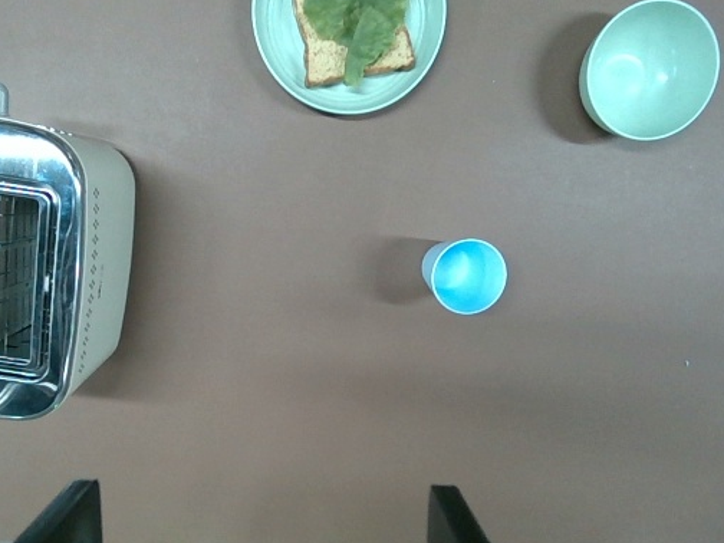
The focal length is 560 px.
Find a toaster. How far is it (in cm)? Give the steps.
Position in the image: (48, 194)
Edge pixels: (0, 417), (17, 121)
Size in pixels = sqrt((17 - 0)^2 + (417 - 121)^2) = 296 px
Real size: about 25.1 cm
Distance from the camera = focal length * real size / size in pixels = 560 * 25.1 / 296 = 47.5 cm
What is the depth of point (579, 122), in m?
0.62
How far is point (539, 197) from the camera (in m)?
0.63
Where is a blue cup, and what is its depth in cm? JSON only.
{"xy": [463, 270], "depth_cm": 62.2}
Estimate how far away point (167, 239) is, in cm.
63.0
